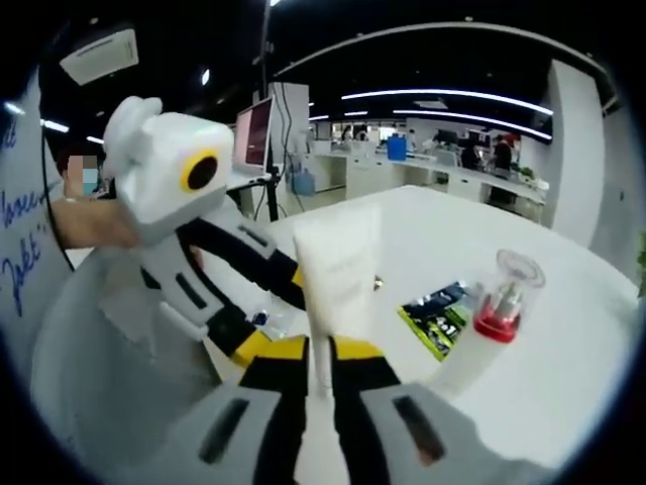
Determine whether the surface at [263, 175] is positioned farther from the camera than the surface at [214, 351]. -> yep
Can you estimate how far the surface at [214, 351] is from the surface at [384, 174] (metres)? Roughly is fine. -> 2.8 meters
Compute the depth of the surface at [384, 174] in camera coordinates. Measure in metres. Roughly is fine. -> 2.6 meters
